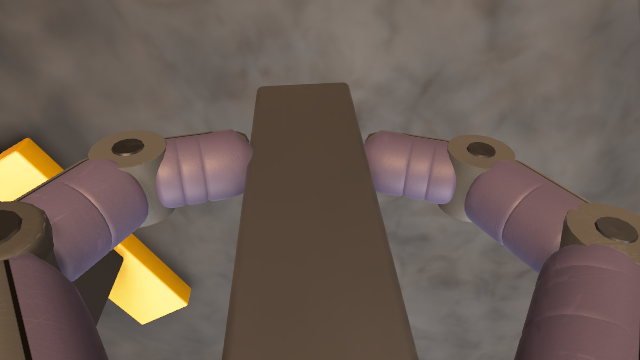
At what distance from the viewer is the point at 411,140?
116 millimetres

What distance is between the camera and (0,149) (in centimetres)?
28.8

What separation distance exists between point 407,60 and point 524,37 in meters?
0.07

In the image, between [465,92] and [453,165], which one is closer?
[453,165]

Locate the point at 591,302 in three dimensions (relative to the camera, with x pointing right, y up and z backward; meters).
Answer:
(0.042, -0.019, -0.072)

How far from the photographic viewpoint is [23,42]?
250 mm

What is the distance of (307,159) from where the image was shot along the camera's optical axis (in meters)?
0.11

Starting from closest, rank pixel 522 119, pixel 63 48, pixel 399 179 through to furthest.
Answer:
pixel 399 179 < pixel 63 48 < pixel 522 119

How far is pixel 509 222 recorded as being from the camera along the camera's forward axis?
0.10 m

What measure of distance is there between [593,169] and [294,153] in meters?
0.28

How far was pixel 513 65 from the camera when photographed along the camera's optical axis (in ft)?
0.89

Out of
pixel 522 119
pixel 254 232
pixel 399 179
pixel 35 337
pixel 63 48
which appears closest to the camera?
pixel 35 337

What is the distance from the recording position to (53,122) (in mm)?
279

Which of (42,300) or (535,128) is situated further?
(535,128)

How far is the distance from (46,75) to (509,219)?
26.2cm

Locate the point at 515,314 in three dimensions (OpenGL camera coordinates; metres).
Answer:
(0.171, -0.117, -0.405)

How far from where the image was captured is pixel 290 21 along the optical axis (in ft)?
0.82

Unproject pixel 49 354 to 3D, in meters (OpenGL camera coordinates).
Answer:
(-0.036, -0.023, -0.062)

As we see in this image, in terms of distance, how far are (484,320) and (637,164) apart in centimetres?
17.7

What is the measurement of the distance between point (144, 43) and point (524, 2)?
0.680 ft

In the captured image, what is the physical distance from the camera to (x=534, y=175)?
0.10 m

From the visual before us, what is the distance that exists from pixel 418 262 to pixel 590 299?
295 mm

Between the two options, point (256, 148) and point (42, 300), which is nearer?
point (42, 300)
